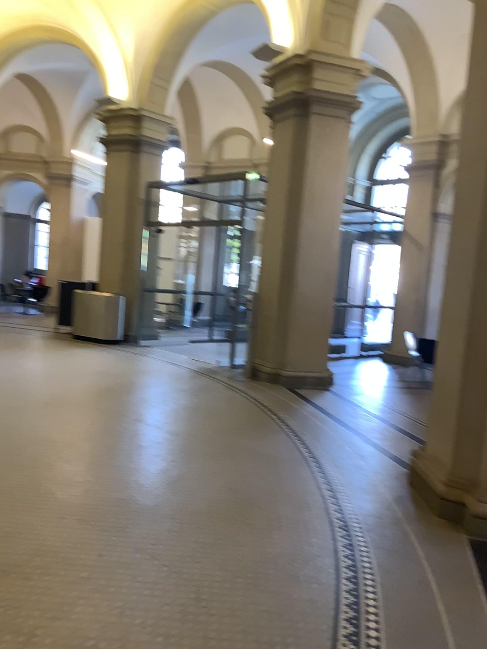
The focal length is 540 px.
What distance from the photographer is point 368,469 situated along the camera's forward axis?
445cm

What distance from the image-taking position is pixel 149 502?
139 inches

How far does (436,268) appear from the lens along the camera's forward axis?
4086mm

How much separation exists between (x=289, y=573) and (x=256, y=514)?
671 mm

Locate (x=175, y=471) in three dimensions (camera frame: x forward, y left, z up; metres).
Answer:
(4.10, 0.51, -1.17)

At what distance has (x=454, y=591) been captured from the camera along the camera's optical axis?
2799 millimetres

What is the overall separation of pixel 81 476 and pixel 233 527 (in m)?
1.25

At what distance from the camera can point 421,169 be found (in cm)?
429

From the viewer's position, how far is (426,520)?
3.60 metres

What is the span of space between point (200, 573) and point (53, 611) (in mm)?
728

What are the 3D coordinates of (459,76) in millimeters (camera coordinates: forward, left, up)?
(3980, -1599, 1783)

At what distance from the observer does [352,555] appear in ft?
10.1

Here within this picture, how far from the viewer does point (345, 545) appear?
3.18m

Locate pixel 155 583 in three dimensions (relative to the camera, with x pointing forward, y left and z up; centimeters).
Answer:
(264, 43, -130)

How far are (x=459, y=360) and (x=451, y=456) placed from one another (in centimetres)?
70

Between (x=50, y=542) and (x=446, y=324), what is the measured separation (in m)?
2.84

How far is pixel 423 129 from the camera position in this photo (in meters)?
4.21
